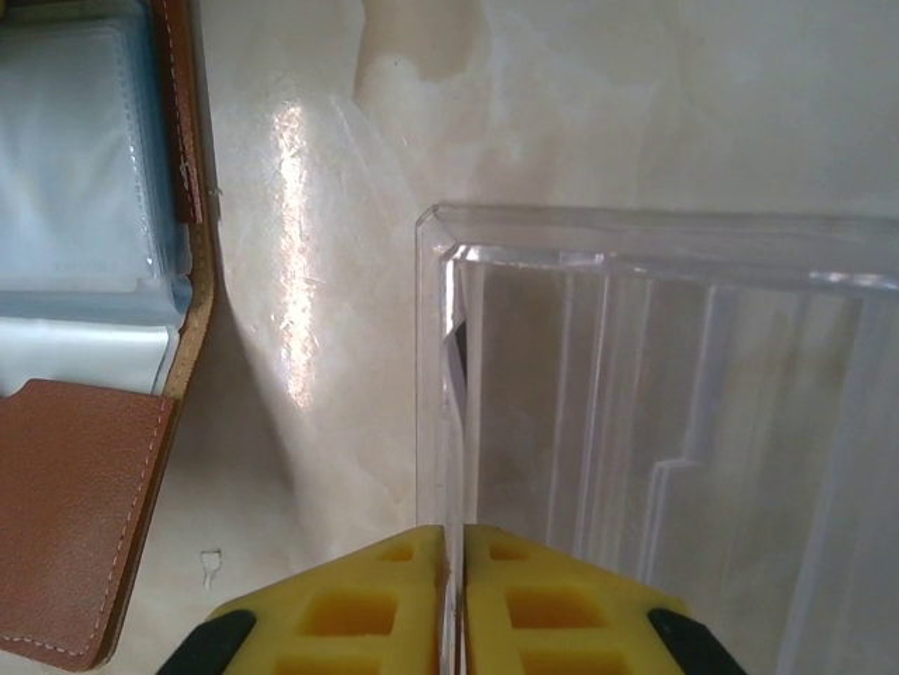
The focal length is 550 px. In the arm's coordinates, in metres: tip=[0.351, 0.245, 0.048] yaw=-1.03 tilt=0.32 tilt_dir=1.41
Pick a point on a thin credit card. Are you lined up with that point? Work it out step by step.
Thin credit card: pixel (455, 366)
Going straight down, the gripper lands at: (492, 454)
Offset right in the picture ≈ -0.008 m
Offset up in the picture ≈ 0.021 m
Picture right, in the arm's axes = (cos(yaw), sin(yaw)) = (cos(-1.03), sin(-1.03)) = (0.515, -0.857)
Picture up, in the arm's axes = (-sin(yaw), cos(yaw)) = (0.857, 0.515)
Move = offset right × picture right + offset up × picture up = -0.008 × (0.515, -0.857) + 0.021 × (0.857, 0.515) = (0.014, 0.018) m
Goal = tip + move = (0.351, 0.245) + (0.014, 0.018) = (0.365, 0.263) m
Length of the move = √(0.014² + 0.018²) = 0.023 m
Lined up (within 0.02 m)? 0.023 ≥ 0.02, so no
